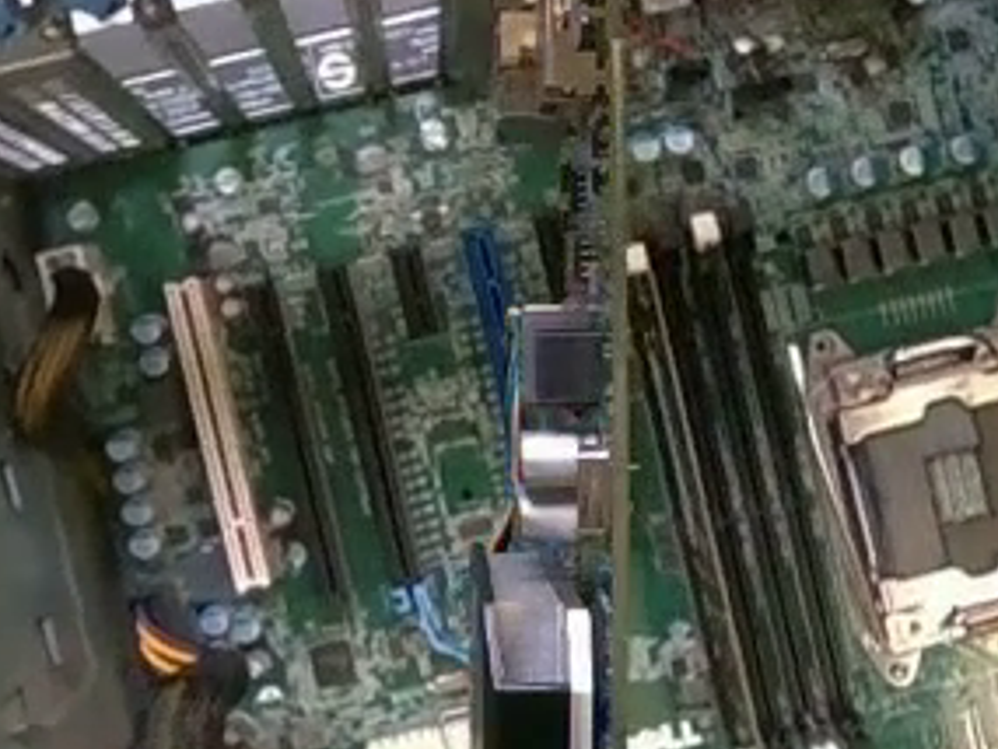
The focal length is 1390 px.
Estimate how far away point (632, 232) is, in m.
0.382
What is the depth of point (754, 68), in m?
0.382
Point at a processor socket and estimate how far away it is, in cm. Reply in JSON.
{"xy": [957, 477], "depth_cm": 38.6}
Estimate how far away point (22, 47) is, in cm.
27.3
